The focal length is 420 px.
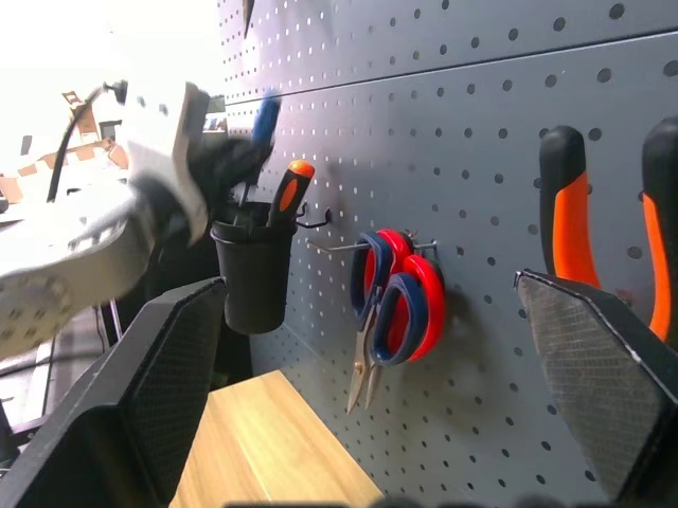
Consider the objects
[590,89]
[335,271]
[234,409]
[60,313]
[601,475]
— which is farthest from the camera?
[234,409]

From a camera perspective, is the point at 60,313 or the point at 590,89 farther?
the point at 60,313

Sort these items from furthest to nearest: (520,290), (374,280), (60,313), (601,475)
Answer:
(374,280), (60,313), (520,290), (601,475)

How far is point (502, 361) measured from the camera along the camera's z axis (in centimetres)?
26.3

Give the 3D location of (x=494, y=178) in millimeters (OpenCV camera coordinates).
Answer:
(92, -43, 239)

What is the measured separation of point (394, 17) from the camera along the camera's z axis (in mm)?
282

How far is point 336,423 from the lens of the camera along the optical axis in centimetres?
53.9

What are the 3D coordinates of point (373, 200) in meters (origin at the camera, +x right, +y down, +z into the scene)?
(0.033, -0.045, 0.355)

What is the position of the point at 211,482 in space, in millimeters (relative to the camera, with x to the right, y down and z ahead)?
(-134, 250, 448)

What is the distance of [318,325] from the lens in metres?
0.524

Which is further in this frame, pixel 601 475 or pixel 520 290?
pixel 520 290

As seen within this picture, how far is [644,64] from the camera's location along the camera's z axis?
16.3cm

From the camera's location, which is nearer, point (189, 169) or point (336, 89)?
point (189, 169)

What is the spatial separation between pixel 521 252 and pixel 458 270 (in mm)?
52

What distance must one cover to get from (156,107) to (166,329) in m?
0.232

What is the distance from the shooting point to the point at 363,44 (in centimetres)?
31.9

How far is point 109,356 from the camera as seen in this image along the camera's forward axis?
0.223 feet

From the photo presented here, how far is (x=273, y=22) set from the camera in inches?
18.19

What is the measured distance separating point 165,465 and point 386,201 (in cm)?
28.9

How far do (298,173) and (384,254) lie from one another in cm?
10.5

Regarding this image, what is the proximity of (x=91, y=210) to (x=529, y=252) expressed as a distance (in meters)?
0.263

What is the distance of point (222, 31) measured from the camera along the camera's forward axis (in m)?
0.615

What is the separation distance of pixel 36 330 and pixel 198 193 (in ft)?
0.421
